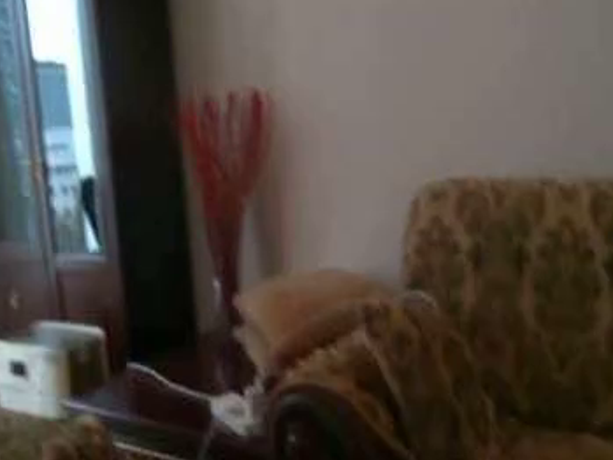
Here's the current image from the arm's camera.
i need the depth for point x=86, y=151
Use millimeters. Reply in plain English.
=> In this image, the depth of point x=86, y=151 is roughly 2435 millimeters.
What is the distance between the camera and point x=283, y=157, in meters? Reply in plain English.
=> The z-distance from the camera to point x=283, y=157 is 2.359 meters.
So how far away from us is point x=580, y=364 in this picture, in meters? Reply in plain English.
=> From where the picture was taken, point x=580, y=364 is about 1.506 meters away.
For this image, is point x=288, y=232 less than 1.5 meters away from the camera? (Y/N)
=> N
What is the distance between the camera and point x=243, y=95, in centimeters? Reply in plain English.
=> From the viewpoint of this photo, point x=243, y=95 is 241.8 centimeters away.
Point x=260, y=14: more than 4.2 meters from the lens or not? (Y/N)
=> N
